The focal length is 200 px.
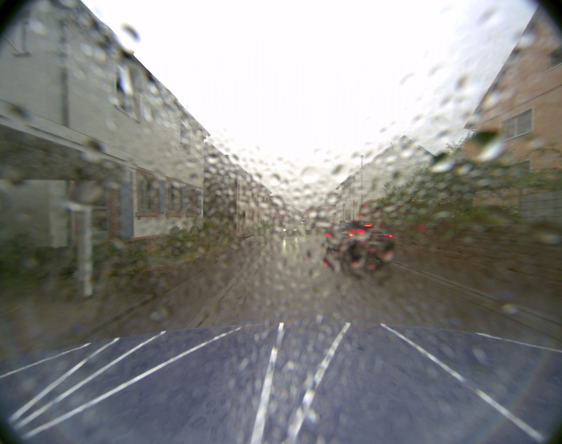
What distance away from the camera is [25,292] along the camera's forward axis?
405 cm

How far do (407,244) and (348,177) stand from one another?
16.6 metres

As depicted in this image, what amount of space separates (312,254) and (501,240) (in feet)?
21.5

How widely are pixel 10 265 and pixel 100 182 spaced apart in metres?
2.94

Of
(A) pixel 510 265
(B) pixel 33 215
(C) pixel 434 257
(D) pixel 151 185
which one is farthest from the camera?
(D) pixel 151 185

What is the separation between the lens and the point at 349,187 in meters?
28.1

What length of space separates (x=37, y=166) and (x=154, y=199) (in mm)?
5089

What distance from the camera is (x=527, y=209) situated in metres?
5.12

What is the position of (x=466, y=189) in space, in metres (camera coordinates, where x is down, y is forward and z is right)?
(-1.55, 8.80, 8.21)

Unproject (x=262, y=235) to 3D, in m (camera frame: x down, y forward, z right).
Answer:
(1.09, 18.85, -1.91)

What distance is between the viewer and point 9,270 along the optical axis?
4389mm

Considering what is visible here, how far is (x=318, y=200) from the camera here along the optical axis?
143 feet

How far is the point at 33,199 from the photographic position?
4.42m

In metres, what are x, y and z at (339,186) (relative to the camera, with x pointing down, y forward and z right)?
(-5.89, 31.14, 9.06)

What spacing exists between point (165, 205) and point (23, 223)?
4.39 meters

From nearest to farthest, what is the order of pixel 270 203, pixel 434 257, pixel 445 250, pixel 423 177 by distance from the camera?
1. pixel 445 250
2. pixel 434 257
3. pixel 423 177
4. pixel 270 203

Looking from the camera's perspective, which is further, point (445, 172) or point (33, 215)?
point (445, 172)

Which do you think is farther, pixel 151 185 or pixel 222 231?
pixel 222 231

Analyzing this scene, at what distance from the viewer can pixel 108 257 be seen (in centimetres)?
543

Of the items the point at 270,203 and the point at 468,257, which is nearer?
the point at 468,257

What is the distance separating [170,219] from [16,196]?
4.66 metres

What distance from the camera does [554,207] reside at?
4595 millimetres

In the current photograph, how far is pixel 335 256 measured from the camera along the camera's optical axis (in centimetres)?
918
